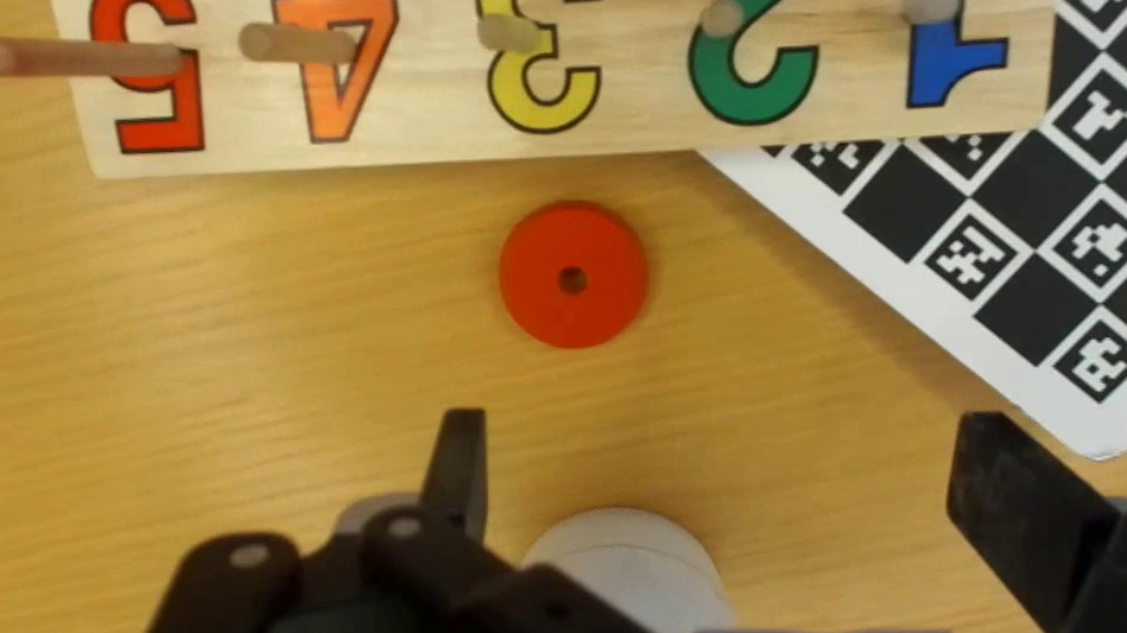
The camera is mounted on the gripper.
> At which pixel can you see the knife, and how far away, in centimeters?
This image doesn't seem to have a knife in it.
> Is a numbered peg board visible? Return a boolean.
True
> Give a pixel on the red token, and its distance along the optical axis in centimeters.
(571, 251), 21.1cm
